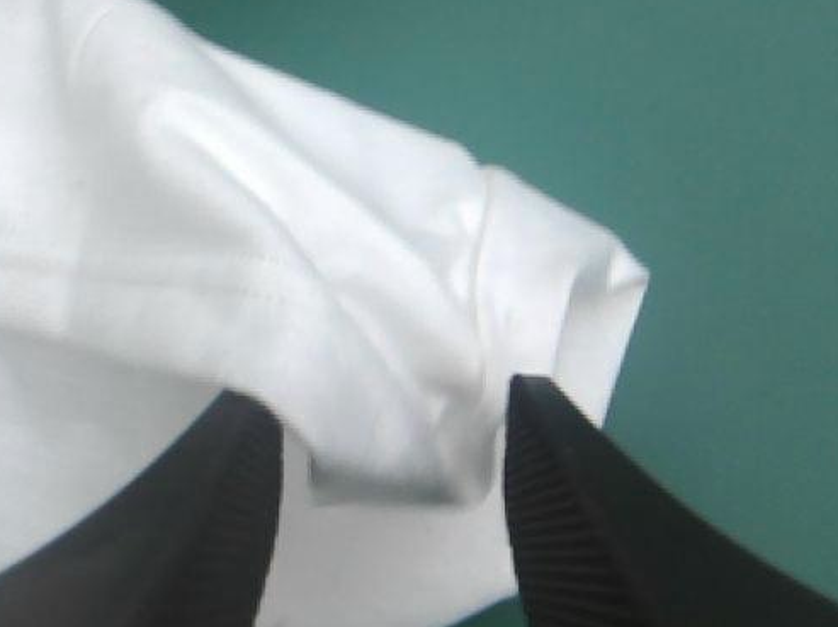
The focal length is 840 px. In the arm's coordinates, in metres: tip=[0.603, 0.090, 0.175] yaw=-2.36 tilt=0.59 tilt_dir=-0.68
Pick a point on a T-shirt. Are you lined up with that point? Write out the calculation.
T-shirt: pixel (99, 182)
Where the gripper would land: (402, 426)
Offset right in the picture ≈ -0.064 m
Offset up in the picture ≈ 0.048 m
Picture right, in the arm's axes = (cos(yaw), sin(yaw)) = (cos(-2.36), sin(-2.36)) = (-0.710, -0.704)
Picture up, in the arm's axes = (-sin(yaw), cos(yaw)) = (0.704, -0.710)
Move = offset right * picture right + offset up * picture up = -0.064 * (-0.710, -0.704) + 0.048 * (0.704, -0.710) = (0.079, 0.011) m
New position = tip + move = (0.603, 0.090) + (0.079, 0.011) = (0.682, 0.101) m
Length of the move = sqrt(0.079^2 + 0.011^2) = 0.080 m
Lined up (within 0.02 m)? 0.080 >= 0.02, so no
